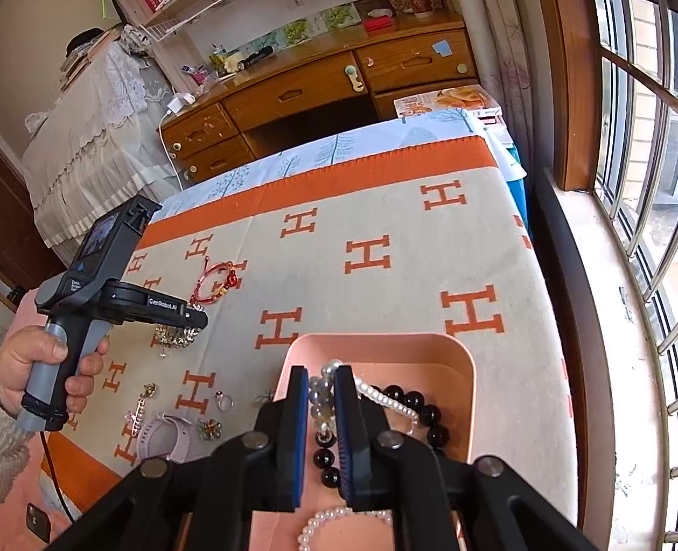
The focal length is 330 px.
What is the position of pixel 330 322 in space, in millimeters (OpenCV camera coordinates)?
(-7, 42, 289)

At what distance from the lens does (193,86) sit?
1.25 meters

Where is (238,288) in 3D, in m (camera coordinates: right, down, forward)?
(-0.115, 0.014, 0.366)

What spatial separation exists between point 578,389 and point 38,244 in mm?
3968

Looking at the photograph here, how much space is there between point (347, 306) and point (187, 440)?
197mm

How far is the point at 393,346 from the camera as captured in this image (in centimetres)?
21.7

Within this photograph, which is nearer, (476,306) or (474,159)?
(476,306)

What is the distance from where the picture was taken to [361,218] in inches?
14.29

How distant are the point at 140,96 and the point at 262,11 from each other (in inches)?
26.09

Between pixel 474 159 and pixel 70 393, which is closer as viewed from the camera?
pixel 70 393

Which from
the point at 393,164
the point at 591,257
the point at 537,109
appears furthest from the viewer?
the point at 537,109

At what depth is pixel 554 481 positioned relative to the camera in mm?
143

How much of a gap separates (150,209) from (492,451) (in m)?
0.33

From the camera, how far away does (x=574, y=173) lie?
0.67 metres

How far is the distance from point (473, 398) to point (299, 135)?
3.868 ft

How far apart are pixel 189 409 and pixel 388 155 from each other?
0.39 m

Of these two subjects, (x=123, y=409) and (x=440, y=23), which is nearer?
(x=123, y=409)

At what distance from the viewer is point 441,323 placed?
248mm

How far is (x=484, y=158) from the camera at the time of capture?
1.161ft

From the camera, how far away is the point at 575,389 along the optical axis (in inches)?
24.31

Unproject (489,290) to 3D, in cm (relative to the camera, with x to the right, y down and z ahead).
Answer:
(12.3, 1.1, 24.9)

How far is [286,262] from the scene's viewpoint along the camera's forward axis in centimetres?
36.3

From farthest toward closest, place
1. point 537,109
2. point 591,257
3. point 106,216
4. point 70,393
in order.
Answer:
point 537,109, point 591,257, point 106,216, point 70,393
